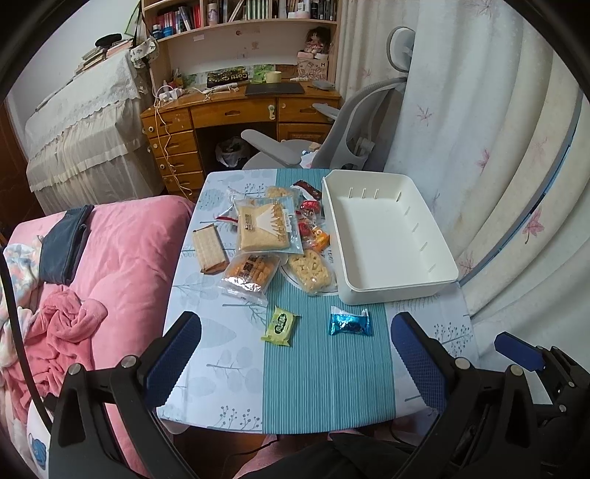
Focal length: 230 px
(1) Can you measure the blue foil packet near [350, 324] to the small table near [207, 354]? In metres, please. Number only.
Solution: 0.260
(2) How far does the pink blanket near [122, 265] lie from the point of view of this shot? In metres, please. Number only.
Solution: 0.598
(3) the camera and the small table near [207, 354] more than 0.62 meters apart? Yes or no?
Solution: No.
